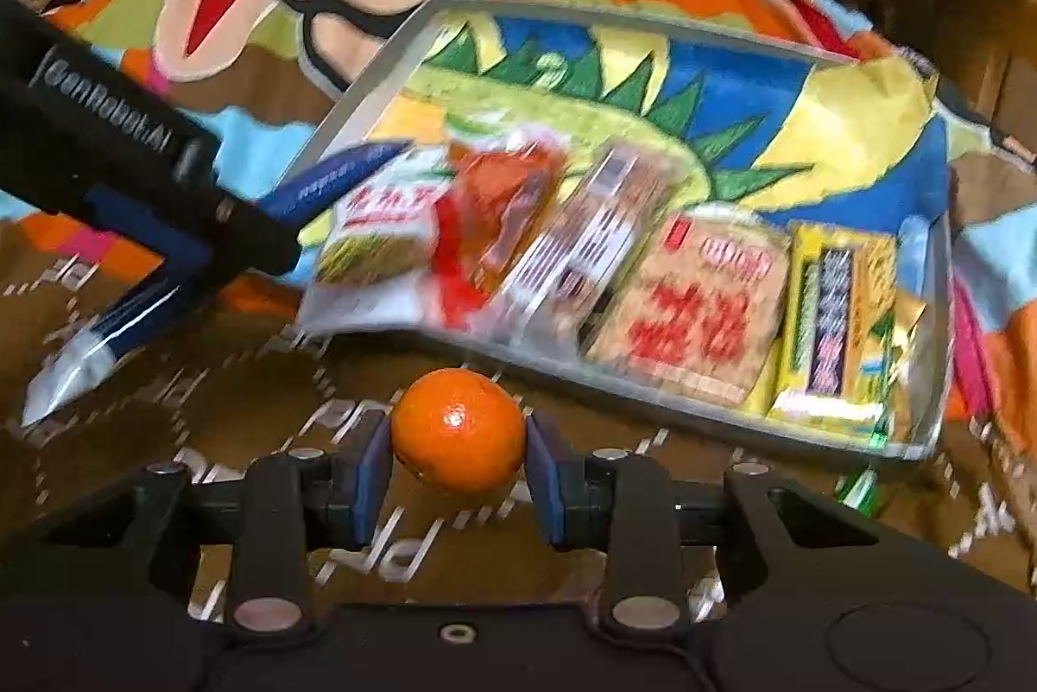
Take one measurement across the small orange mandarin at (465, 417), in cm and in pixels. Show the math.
Actual size ≈ 2.7 cm
Opposite edges: (432, 485), (486, 377)
Size in pixels = √((486 − 432)² + (485 − 377)²) = 121 px
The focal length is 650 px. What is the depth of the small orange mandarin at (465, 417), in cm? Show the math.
Distance from the camera = focal length × actual size ÷ size in pixels = 650 × 2.7 ÷ 121 = 14.5 cm
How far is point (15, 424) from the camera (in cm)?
25.9
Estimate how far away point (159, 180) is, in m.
0.135
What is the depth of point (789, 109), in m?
0.360
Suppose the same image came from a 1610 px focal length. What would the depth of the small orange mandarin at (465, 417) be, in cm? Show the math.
Distance from the camera = focal length × actual size ÷ size in pixels = 1610 × 2.7 ÷ 121 = 35.9 cm
